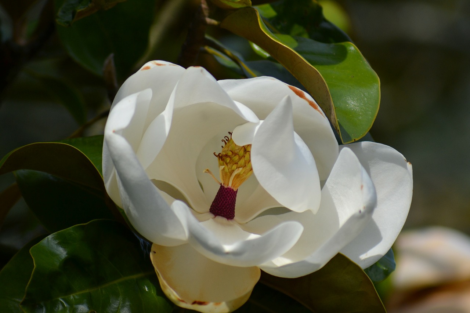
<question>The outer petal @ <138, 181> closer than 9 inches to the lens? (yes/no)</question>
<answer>No.</answer>
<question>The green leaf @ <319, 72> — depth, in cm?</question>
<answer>About 45.0 centimeters.</answer>
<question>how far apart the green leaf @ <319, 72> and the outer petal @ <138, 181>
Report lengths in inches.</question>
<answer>About 5.3 inches.</answer>
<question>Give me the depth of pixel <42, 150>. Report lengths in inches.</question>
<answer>About 18.3 inches.</answer>
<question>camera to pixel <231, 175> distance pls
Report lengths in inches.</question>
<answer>About 19.2 inches.</answer>
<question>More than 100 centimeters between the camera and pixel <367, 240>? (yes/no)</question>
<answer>No.</answer>
